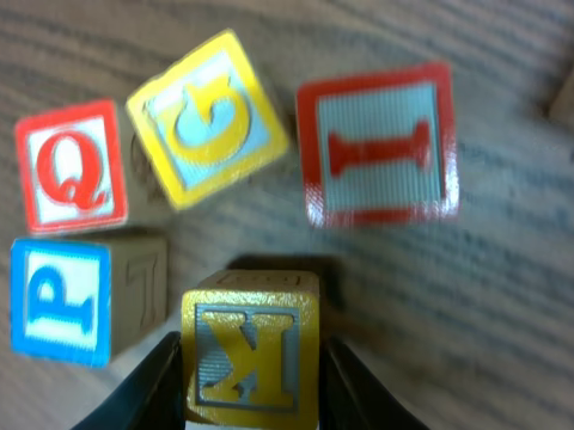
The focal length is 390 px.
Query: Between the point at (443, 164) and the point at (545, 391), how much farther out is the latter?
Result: 2.7cm
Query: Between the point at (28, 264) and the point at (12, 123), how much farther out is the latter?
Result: 3.4cm
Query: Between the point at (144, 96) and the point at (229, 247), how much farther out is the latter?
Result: 3.2cm
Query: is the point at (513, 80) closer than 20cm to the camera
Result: yes
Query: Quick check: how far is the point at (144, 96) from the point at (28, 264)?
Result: 5.3cm
